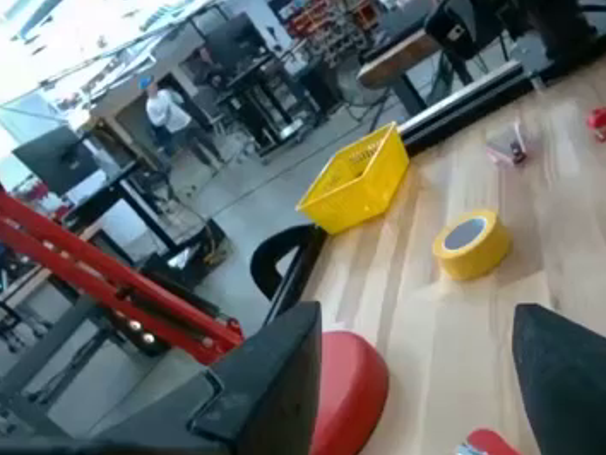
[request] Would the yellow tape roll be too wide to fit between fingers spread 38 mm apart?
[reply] yes
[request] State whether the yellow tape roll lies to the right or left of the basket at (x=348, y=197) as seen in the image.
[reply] right
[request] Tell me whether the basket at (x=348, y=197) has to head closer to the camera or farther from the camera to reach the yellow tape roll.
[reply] closer
